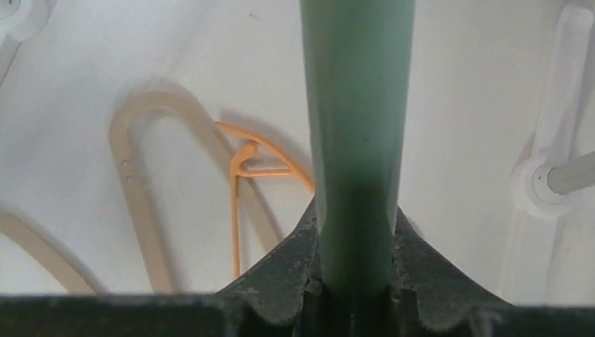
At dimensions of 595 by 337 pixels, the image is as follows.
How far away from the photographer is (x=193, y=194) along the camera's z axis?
18.06 inches

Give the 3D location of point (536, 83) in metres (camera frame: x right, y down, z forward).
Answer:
(0.236, -0.083, 0.457)

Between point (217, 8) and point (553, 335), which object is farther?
point (217, 8)

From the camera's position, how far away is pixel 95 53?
49.0 cm

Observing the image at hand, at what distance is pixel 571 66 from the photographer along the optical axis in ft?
1.454

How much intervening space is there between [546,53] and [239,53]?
12.04 inches

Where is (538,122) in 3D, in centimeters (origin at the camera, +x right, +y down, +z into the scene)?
(23.3, -4.4, 44.9)

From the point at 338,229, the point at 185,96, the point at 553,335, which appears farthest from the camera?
the point at 185,96

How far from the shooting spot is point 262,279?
0.086 meters

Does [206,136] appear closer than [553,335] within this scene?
No

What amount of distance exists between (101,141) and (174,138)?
0.215 feet

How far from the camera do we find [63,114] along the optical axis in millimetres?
480

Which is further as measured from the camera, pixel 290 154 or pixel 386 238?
pixel 290 154

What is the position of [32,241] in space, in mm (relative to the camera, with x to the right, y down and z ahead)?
(-226, 62, 459)

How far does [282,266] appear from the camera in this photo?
0.091 meters

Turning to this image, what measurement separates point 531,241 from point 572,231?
49 mm

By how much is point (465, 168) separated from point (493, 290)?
0.370 ft

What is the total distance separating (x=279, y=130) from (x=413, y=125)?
0.127 m

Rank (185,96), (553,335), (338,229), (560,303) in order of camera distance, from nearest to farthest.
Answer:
(553,335) → (338,229) → (560,303) → (185,96)

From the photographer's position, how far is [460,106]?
1.501 ft

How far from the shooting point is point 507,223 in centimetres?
43.5

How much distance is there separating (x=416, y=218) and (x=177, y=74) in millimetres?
261

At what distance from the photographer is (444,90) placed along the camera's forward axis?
0.461 m
